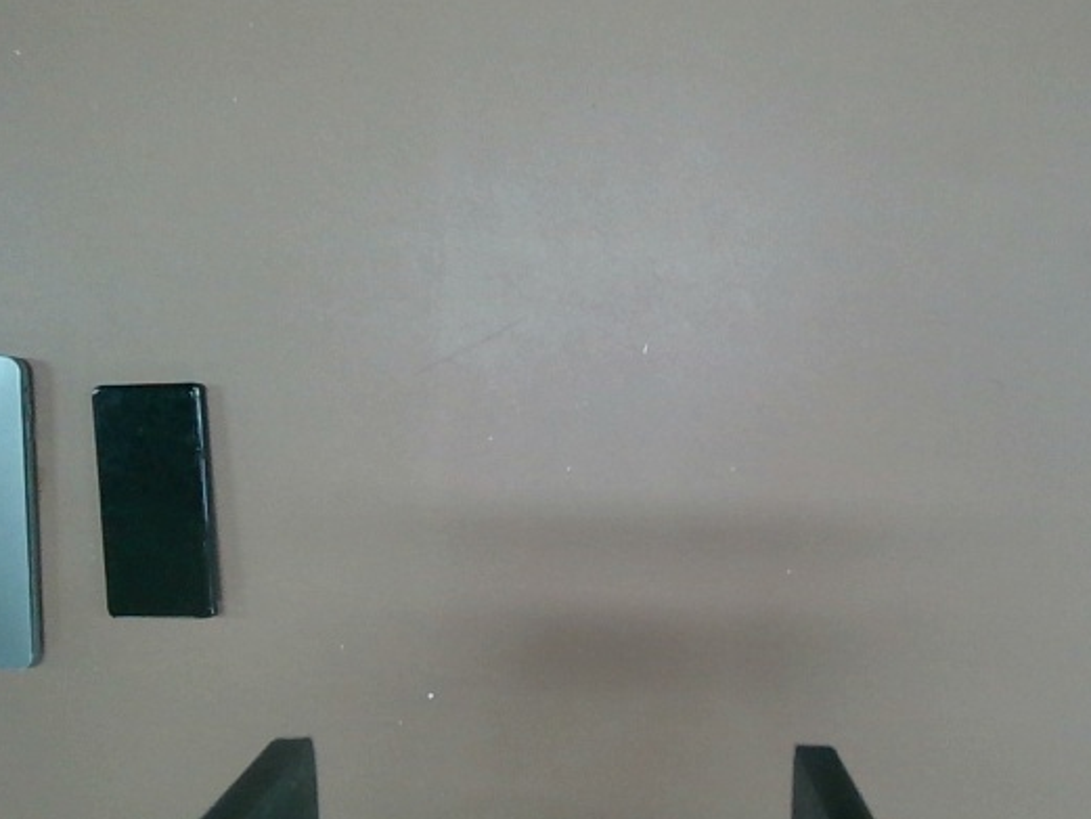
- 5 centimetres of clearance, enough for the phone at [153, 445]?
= Nope.
